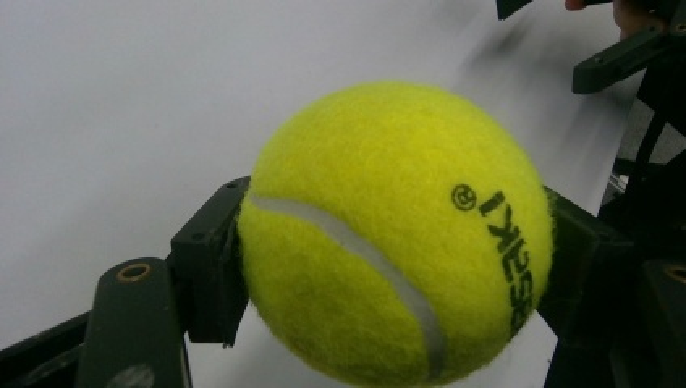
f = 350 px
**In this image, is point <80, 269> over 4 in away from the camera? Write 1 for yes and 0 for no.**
1

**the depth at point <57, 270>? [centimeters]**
15.8 cm

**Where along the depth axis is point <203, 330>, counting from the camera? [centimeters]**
7.1 cm

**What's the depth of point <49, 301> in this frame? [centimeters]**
15.4 cm

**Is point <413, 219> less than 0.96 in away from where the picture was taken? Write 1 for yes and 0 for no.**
0

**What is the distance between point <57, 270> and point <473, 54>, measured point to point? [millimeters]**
302 mm

